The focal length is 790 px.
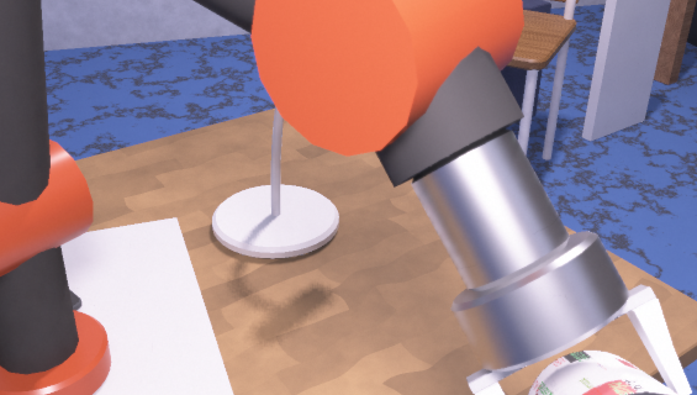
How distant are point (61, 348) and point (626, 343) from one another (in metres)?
0.57

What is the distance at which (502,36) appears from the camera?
393 mm

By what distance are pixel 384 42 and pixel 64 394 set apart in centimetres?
53.6

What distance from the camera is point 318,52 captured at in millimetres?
365

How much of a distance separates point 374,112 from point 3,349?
51.8cm

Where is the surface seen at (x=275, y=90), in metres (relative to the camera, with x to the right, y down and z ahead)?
(-0.036, -0.053, 0.392)

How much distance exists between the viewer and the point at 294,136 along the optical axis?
1253 millimetres

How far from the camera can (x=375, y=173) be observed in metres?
1.15

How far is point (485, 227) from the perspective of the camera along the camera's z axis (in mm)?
367

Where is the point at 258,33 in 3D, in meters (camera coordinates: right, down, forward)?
(-0.043, -0.079, 0.383)

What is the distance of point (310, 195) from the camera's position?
1059mm

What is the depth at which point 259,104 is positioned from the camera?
9.346ft

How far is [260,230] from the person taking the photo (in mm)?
984

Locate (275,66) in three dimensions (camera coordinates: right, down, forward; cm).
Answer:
(-3.5, -6.4, 38.5)

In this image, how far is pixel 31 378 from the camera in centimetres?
73.2

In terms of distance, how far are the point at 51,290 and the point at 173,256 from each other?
257 millimetres
